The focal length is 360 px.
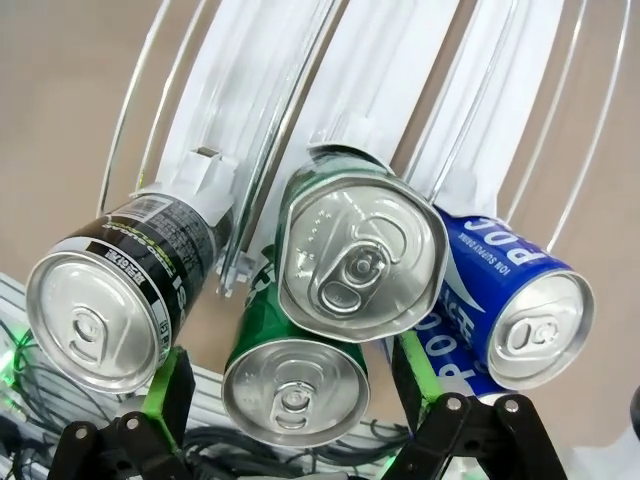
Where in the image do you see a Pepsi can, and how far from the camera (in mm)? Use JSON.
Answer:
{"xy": [510, 285], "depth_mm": 113}

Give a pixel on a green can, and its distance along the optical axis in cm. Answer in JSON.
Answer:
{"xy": [295, 388], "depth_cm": 11.3}

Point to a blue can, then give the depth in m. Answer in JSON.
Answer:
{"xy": [520, 322], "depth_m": 0.112}

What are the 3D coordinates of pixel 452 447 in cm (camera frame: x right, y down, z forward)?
(3.4, 5.1, 8.0)

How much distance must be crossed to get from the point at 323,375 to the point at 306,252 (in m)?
0.044

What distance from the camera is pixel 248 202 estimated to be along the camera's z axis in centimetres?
22.5

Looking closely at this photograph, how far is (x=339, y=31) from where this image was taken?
0.638 ft

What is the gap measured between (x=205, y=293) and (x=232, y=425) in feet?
1.080

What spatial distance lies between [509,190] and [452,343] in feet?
0.479

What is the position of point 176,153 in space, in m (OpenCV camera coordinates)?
(-0.091, -0.060, 0.212)

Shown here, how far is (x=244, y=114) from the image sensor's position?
20.8 cm

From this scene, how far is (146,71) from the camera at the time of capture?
0.200m

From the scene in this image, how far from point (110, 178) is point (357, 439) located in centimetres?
48.5

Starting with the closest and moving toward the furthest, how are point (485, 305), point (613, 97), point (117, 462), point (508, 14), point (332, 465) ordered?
point (117, 462) → point (485, 305) → point (508, 14) → point (613, 97) → point (332, 465)

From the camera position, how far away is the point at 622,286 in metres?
0.279

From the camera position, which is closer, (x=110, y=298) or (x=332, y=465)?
(x=110, y=298)

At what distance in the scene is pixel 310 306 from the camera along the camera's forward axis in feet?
0.334

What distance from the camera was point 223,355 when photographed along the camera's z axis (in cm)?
27.3

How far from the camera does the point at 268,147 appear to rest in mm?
215

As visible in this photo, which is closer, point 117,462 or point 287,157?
point 117,462
